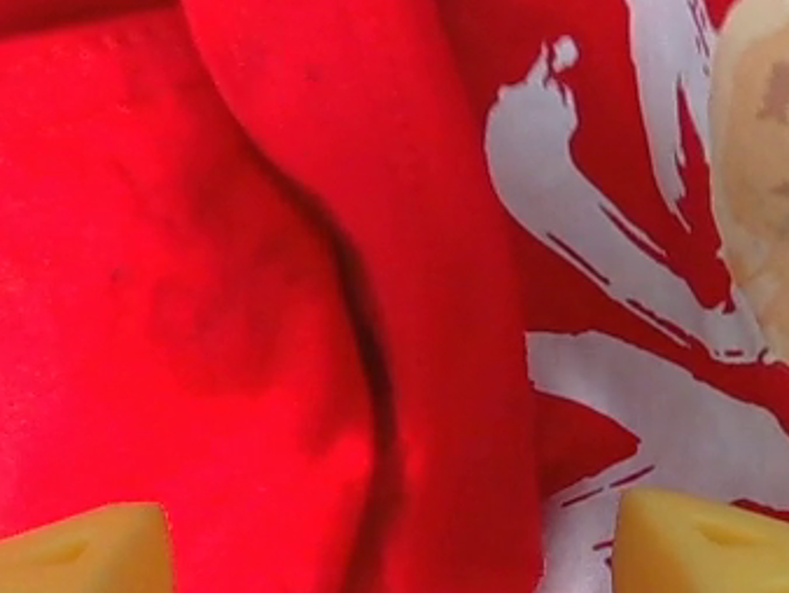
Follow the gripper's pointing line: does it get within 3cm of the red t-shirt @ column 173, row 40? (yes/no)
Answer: no
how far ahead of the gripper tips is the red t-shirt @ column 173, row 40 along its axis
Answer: 4.9cm
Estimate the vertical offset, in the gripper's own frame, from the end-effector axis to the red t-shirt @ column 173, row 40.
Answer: 3.9cm up
